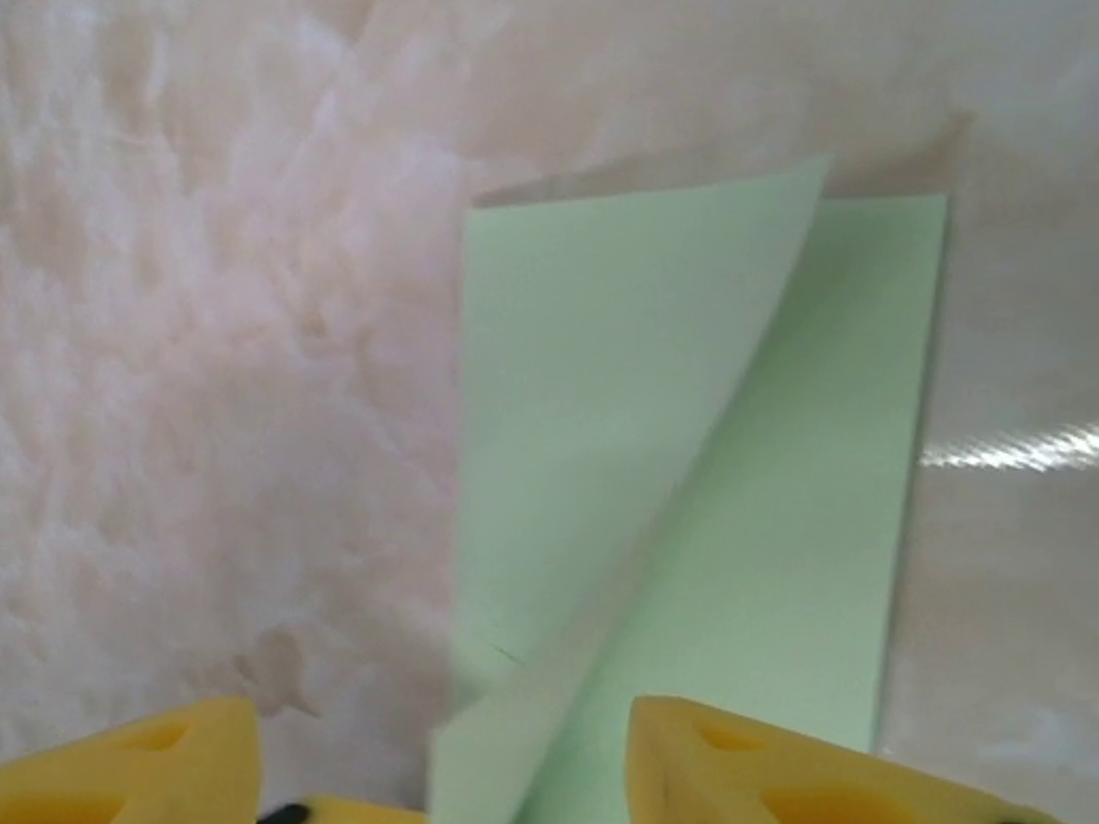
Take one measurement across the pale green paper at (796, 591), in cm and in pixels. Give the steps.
Actual size: about 3.9 cm
Edges: (668, 528), (884, 635)
Size in the image = sqrt((884 - 668)^2 + (635 - 528)^2) = 241 px
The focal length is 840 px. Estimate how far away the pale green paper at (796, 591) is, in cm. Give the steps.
Depth = focal length * actual size / size in the image = 840 * 3.9 / 241 = 13.6 cm
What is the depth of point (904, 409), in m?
0.128
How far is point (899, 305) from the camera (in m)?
0.127
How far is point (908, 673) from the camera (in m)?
0.130
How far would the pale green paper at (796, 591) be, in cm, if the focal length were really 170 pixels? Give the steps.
Depth = focal length * actual size / size in the image = 170 * 3.9 / 241 = 2.8 cm
